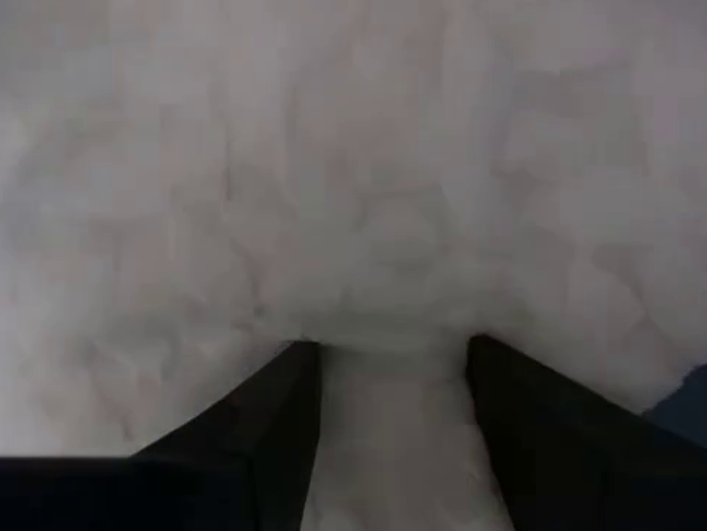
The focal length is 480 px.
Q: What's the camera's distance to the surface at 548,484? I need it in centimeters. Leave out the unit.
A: 7.2
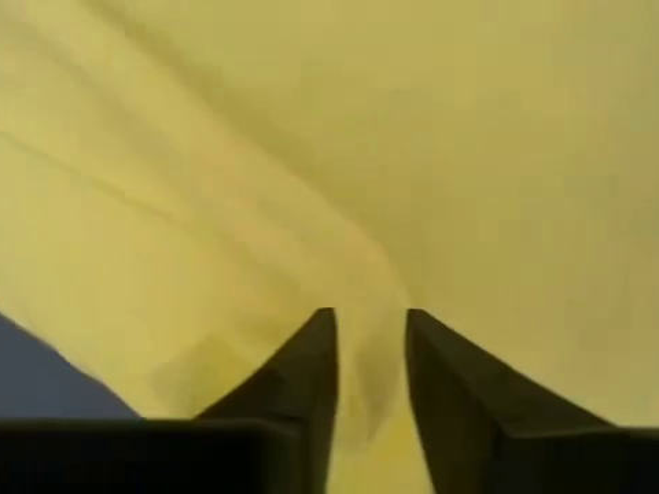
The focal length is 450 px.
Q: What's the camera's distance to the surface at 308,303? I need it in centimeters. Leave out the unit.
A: 17.6
